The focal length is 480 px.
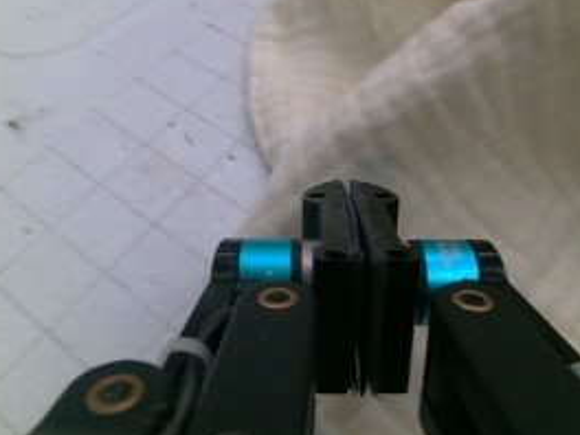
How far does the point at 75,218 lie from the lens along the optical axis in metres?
0.14

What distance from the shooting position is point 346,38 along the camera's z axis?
17.7 cm

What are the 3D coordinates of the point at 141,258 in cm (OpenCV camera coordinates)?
(-4.2, 1.1, 13.7)

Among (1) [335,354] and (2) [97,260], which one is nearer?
(1) [335,354]

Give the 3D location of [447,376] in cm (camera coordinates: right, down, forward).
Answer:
(2.3, 2.3, 7.0)

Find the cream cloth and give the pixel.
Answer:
(537, 124)

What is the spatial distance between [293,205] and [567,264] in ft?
0.24

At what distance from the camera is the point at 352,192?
0.360 feet

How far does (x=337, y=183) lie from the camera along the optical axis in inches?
4.33

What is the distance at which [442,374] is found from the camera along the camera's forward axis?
7.1 centimetres

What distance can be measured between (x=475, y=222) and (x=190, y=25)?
0.436 feet

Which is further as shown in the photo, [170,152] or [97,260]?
[170,152]

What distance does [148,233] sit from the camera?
14.1 centimetres

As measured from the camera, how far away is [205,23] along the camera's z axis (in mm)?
190

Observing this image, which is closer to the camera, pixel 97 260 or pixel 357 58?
pixel 97 260

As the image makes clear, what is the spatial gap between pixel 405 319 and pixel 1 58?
0.18m

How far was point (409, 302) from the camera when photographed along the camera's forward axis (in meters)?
0.08

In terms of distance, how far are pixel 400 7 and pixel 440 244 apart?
12.6 centimetres
